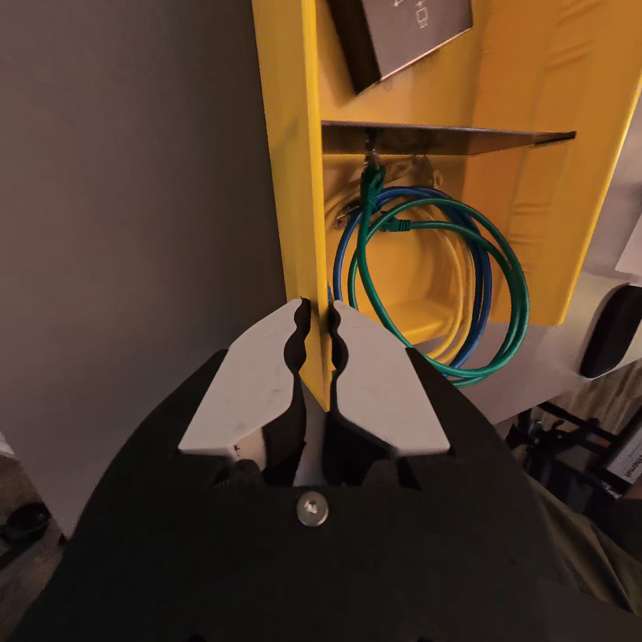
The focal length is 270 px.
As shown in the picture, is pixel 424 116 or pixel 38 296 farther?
pixel 424 116

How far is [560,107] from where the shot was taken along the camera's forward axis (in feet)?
0.595

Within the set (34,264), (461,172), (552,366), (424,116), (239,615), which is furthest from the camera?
(552,366)

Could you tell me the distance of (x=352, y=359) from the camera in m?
0.090

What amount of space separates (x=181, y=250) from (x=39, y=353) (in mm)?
106

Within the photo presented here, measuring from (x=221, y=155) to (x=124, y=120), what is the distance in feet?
0.164

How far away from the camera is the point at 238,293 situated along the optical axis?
205 mm

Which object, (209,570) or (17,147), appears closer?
(209,570)

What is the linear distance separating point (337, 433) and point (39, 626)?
5.9cm

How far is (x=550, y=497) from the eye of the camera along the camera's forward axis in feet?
1.478

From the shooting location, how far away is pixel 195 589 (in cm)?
4.1

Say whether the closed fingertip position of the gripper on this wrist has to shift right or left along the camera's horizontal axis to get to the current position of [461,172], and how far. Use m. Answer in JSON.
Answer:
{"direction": "right", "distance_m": 0.125}

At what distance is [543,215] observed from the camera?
202 millimetres

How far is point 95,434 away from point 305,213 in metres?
0.218

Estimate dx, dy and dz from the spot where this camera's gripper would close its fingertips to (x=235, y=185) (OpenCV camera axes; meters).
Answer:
(-0.057, -0.081, 0.036)

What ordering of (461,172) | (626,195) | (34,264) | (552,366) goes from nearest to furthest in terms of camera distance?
(34,264) → (461,172) → (626,195) → (552,366)

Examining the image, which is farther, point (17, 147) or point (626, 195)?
point (626, 195)

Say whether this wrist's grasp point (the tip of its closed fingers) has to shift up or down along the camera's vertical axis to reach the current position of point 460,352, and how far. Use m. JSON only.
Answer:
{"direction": "down", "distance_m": 0.036}

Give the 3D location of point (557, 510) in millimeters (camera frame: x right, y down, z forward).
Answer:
(372, 298, 423)

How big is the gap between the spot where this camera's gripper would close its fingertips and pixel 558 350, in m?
0.522

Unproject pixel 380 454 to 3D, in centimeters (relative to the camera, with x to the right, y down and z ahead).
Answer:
(1.4, 3.2, 6.5)

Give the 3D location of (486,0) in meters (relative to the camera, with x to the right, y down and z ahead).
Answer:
(0.122, -0.237, 0.199)

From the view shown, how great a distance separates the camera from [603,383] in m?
2.596

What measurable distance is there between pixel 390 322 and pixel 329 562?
0.145 metres

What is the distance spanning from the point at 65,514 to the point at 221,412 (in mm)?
252

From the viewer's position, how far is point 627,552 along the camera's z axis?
372mm

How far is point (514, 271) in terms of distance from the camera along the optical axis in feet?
0.672
